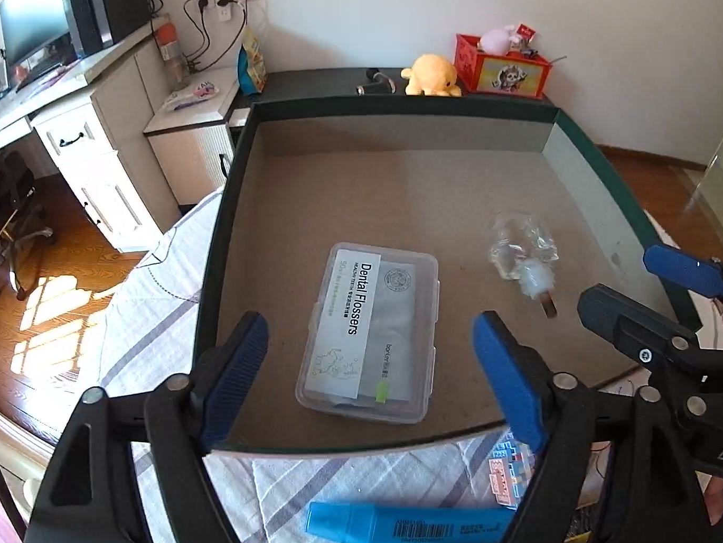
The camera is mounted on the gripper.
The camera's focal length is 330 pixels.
Input: Tell me which of the floss box and the tray is more distant from the lens.
(A) the floss box
(B) the tray
Output: B
Input: gripper aperture needed for the floss box?
(A) 11.1 centimetres
(B) 3.2 centimetres
(C) 6.0 centimetres
Output: C
Input: Estimate how far the floss box at pixel (369, 330) lies from the tray at pixel (228, 221) in the physical scene.
(A) 9.7 centimetres
(B) 14.7 centimetres
Output: A
